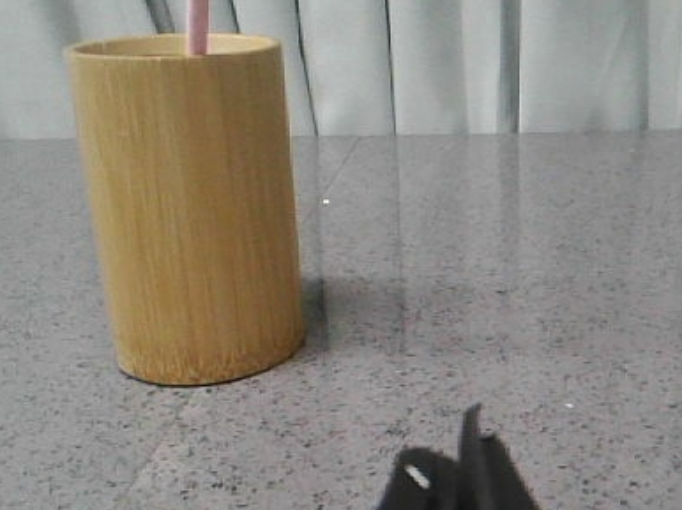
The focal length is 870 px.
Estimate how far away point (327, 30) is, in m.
0.740
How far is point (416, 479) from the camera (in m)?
0.102
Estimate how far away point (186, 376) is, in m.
0.349
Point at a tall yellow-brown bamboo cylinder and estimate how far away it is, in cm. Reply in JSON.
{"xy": [182, 133], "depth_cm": 31.4}
